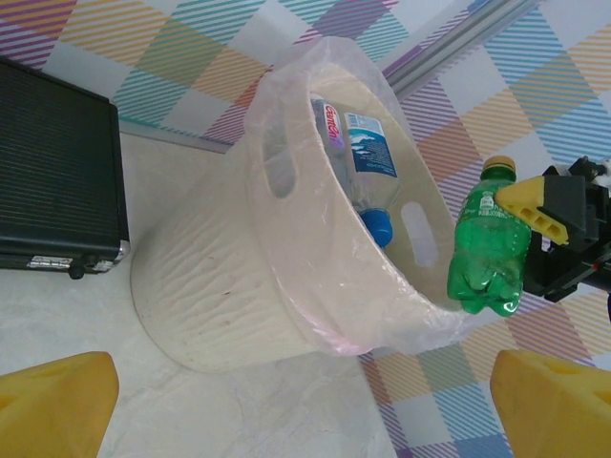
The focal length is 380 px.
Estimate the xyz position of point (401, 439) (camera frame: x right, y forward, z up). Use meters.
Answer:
(0.199, 0.730, -0.411)

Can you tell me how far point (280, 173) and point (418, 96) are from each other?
0.551 meters

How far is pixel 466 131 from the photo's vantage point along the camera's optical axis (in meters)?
0.665

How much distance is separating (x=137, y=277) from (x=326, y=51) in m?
0.306

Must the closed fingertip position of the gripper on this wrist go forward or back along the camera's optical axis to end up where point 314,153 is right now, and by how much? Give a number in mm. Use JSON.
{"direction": "forward", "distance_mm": 157}

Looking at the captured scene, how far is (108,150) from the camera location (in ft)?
1.330

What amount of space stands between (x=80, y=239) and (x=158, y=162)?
0.751ft

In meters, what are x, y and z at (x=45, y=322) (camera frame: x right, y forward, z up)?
(-0.239, 0.347, -0.087)

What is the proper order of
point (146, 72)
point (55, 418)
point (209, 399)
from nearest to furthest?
point (55, 418) < point (209, 399) < point (146, 72)

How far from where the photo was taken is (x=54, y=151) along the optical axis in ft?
1.178

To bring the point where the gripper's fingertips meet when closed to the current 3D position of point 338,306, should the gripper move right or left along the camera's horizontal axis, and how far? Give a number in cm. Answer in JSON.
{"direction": "right", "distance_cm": 2.8}

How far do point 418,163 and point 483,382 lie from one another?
17.01 inches

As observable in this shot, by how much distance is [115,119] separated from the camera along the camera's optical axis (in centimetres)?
43.2

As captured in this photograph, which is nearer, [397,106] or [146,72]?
[397,106]

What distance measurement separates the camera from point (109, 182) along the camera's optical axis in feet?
1.277

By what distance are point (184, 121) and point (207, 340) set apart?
1.245 ft

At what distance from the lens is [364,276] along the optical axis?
253mm

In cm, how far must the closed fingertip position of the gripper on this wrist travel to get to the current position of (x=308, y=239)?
16.9

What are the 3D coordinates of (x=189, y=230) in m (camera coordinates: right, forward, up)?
(-0.104, 0.353, 0.000)

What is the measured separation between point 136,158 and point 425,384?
635 millimetres

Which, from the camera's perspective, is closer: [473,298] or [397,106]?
[473,298]

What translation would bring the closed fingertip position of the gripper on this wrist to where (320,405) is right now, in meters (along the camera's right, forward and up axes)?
(0.030, 0.478, -0.234)

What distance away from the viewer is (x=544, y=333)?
0.597 metres

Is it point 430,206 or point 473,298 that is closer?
point 473,298

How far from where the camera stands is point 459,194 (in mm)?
674

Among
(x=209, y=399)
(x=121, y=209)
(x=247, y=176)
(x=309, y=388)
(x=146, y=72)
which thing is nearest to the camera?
(x=247, y=176)

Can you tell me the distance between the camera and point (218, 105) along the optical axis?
1.977 ft
